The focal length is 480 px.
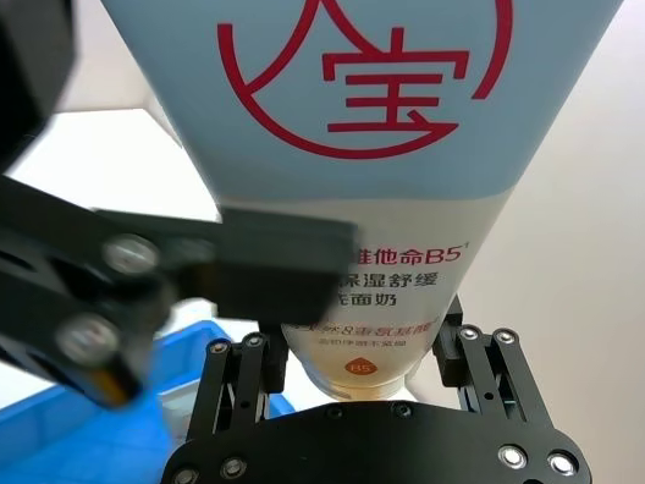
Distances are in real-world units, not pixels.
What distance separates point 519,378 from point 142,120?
33.54 inches

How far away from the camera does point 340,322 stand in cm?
13.8

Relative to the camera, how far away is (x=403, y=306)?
0.13 meters

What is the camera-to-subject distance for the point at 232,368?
152mm

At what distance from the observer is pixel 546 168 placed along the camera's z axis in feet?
1.36

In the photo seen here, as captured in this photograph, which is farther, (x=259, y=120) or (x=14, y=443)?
(x=14, y=443)

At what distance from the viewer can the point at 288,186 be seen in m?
0.09

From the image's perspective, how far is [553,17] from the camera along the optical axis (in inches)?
2.52

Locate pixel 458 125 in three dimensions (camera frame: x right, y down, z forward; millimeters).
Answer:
(23, -20, 80)

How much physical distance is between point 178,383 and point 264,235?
456mm

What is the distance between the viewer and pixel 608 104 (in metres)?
0.37

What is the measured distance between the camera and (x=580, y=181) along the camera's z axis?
396 millimetres

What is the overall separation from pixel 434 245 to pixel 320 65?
2.01 inches

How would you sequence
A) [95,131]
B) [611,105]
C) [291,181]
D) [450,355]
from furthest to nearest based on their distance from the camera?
[95,131], [611,105], [450,355], [291,181]

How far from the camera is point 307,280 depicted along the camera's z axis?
0.10m

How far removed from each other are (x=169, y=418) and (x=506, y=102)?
0.31 metres

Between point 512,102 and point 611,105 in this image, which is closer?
point 512,102

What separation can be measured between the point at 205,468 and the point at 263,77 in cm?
8.8

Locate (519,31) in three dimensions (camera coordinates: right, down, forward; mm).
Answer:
(28, -30, 66)

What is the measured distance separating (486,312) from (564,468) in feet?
1.32

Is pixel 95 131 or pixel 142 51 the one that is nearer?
pixel 142 51

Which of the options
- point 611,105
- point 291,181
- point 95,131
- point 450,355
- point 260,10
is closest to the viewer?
point 260,10

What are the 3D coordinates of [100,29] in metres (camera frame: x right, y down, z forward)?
(-0.360, -0.345, 0.795)
